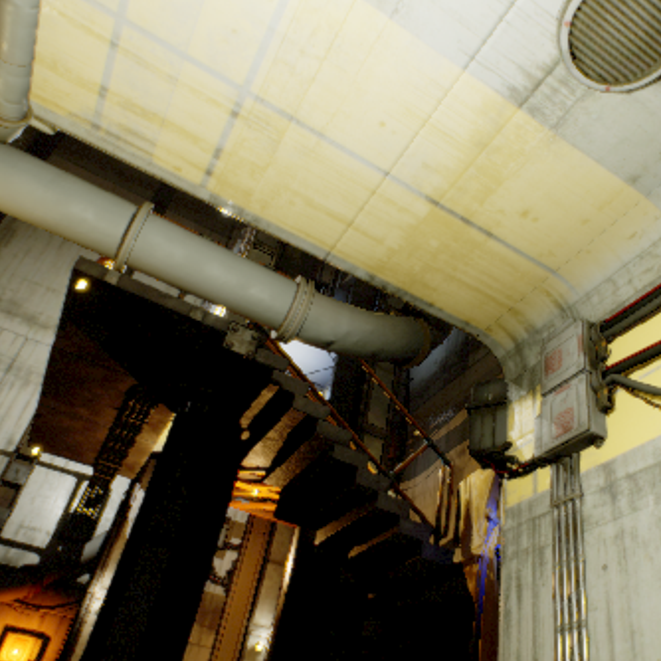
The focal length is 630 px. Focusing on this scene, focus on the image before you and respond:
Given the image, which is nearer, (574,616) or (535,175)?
(574,616)

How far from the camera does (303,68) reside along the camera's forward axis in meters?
4.58

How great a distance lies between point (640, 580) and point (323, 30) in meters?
4.12

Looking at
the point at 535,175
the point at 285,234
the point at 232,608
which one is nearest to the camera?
the point at 535,175

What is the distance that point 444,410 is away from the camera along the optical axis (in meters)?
15.0

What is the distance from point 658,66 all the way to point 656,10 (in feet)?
1.15

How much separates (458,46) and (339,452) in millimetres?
5729

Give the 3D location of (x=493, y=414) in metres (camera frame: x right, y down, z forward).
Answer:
(1.64, 0.85, 6.07)

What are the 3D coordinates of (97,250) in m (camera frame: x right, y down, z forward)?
(-1.85, -0.63, 5.63)

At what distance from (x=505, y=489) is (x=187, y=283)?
3.33m

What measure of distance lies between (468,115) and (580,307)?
2049 mm

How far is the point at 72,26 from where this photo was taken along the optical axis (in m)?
4.76

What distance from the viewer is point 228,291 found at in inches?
226

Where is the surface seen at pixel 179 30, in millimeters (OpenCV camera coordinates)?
(-963, -1988, 4589)

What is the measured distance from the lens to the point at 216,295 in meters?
5.78

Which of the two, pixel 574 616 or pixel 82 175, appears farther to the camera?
pixel 82 175

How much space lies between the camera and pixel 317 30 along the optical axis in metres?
4.35

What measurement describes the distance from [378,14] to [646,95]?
1.86 meters

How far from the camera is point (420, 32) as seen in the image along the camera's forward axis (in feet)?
13.7

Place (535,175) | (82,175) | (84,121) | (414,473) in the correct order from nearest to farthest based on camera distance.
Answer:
(535,175)
(84,121)
(414,473)
(82,175)

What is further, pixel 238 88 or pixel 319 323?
pixel 319 323

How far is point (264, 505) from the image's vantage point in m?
13.4

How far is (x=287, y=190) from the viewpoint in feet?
17.8
